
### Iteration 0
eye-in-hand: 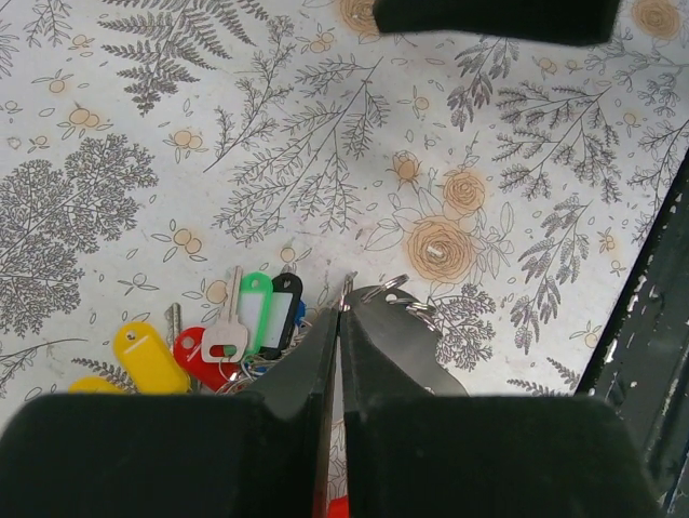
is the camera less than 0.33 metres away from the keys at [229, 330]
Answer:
Yes.
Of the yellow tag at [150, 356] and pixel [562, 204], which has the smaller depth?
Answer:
The yellow tag at [150, 356].
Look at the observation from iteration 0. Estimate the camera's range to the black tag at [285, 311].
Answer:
0.224 metres.

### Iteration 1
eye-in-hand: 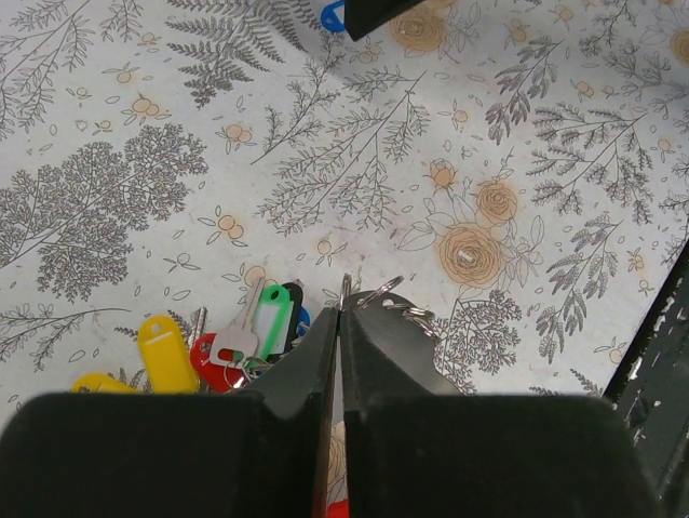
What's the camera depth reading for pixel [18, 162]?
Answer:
0.242 metres.
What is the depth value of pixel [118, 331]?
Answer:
0.221 metres.
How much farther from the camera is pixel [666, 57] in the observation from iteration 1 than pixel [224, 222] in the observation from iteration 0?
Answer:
0.080 metres.
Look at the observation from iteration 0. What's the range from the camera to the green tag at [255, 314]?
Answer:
0.222 metres.
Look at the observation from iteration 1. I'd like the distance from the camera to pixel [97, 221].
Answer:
0.237 metres.
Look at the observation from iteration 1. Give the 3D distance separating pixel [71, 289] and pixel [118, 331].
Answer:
0.035 metres.
